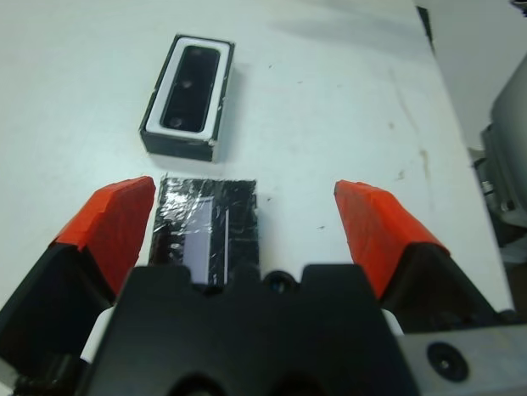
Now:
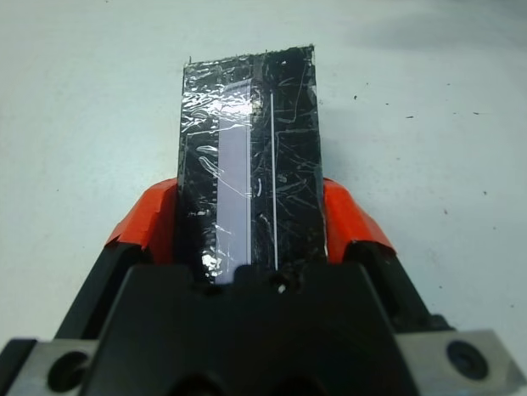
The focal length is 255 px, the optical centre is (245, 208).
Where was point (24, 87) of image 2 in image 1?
[34, 24]
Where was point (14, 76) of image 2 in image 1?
[27, 15]
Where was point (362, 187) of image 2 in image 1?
[269, 116]
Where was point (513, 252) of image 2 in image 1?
[351, 160]
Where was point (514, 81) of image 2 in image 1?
[381, 73]
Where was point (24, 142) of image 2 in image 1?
[31, 58]
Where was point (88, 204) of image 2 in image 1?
[79, 102]
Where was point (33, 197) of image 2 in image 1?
[36, 93]
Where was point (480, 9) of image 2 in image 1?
[374, 28]
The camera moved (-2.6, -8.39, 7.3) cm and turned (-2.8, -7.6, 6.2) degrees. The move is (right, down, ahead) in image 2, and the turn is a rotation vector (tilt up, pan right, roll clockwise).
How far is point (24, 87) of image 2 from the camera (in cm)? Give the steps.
Match in image 1: (34, 24)
Lens distortion: too large to triangulate
Depth ≈ 20.0 cm
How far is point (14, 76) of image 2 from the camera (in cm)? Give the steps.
Match in image 1: (27, 15)
Lens distortion: too large to triangulate
Depth ≈ 20.6 cm
